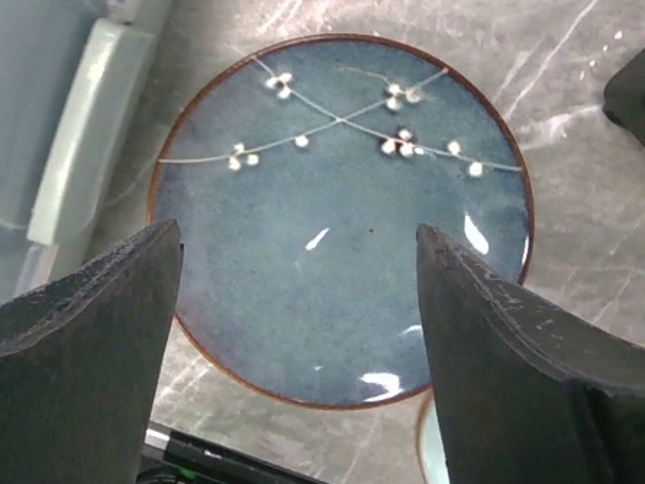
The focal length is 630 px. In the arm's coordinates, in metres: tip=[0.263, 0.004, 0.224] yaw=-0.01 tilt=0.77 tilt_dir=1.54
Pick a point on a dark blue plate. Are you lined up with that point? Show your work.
Dark blue plate: at (338, 145)
Where the gripper would land if lowered straight down: (305, 152)
Gap right in the image: about 0.018 m
Gap up in the image: about 0.004 m
Image right, in the arm's axes = (cos(yaw), sin(yaw)) = (cos(-0.01), sin(-0.01)) = (1.000, -0.010)
Image up, in the arm's axes = (-sin(yaw), cos(yaw)) = (0.010, 1.000)
Move = gap right * image right + gap up * image up = 0.018 * (1.000, -0.010) + 0.004 * (0.010, 1.000) = (0.018, 0.004) m
New position = tip + move = (0.263, 0.004) + (0.018, 0.004) = (0.281, 0.008) m
Length of the move = sqrt(0.018^2 + 0.004^2) = 0.018 m
Lined up (within 0.02 m)? 0.018 < 0.02, so yes
